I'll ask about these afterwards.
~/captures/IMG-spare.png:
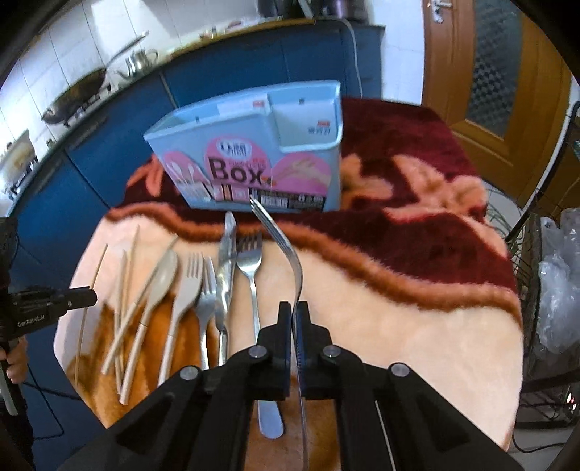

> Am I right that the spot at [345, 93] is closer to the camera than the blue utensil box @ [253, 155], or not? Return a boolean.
false
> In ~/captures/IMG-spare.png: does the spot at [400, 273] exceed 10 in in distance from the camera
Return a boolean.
false
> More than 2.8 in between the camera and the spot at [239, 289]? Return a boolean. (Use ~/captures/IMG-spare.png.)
true
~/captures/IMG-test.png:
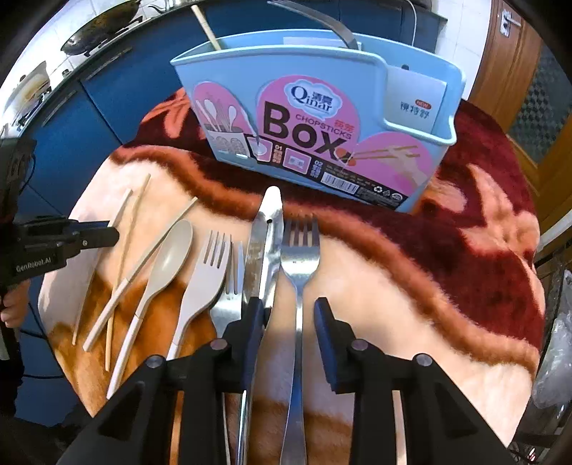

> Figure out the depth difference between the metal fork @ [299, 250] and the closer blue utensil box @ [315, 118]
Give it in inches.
approximately 1.1 in
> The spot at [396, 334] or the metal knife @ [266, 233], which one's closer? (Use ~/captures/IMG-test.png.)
the spot at [396, 334]
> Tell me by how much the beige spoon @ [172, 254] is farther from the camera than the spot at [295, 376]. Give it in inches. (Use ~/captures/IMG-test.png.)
approximately 1.3 in
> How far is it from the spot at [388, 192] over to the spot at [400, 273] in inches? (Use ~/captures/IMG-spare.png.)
approximately 4.1 in
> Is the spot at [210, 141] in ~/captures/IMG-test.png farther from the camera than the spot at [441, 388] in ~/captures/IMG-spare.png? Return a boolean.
true
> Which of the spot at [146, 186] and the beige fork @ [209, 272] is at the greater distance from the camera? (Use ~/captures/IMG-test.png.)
the spot at [146, 186]
